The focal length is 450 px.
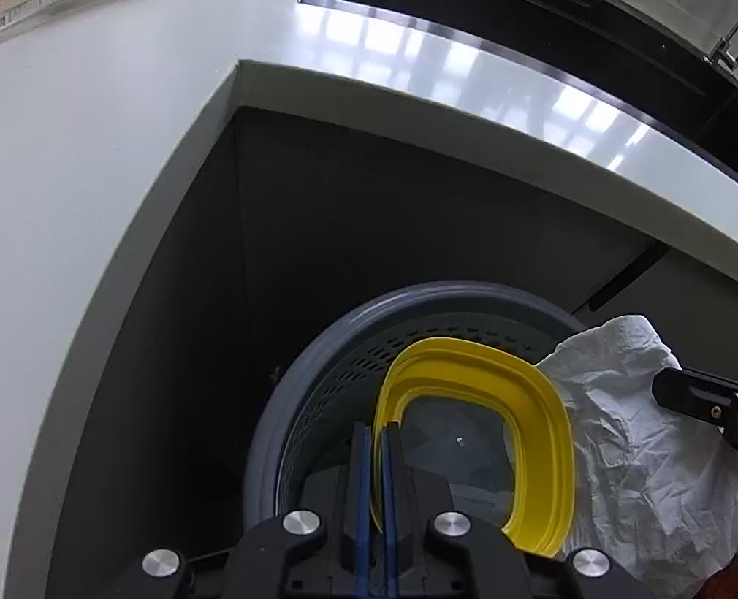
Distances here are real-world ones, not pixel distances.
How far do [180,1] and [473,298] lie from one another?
12.27 inches

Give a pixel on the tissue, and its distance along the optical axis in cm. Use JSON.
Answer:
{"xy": [658, 461], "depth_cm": 16.1}

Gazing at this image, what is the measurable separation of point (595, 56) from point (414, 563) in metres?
0.769

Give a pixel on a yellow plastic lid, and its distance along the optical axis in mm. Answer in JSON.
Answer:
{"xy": [549, 416], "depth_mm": 144}

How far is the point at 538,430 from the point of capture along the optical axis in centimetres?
14.3

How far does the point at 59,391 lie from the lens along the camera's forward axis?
13.6cm

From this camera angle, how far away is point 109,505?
197 millimetres

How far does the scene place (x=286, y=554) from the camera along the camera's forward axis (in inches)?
2.64

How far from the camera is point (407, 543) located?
0.074 meters

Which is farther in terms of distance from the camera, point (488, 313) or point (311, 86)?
point (488, 313)

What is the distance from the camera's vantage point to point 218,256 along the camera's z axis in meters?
0.356

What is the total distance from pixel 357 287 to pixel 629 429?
33.3cm

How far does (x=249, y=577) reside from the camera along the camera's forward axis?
0.197ft

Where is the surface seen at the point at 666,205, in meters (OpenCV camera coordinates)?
(0.210, -0.069, 0.261)

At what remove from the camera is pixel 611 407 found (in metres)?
0.182

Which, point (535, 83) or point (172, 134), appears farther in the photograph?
point (535, 83)

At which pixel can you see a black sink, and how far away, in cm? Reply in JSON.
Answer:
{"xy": [519, 7], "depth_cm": 55.1}

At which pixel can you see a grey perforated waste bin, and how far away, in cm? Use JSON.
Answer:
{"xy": [294, 416], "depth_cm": 21.8}

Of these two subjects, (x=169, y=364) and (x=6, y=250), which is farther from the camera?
(x=169, y=364)

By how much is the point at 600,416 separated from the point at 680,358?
1.263 ft

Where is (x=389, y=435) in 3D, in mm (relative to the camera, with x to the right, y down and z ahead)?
(5, 35, 113)
